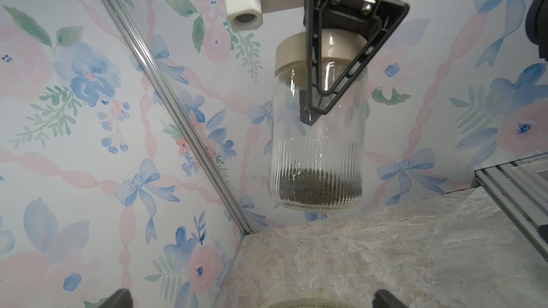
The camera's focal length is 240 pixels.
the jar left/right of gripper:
Right.
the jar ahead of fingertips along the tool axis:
10.4 centimeters.
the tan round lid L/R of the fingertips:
Right.
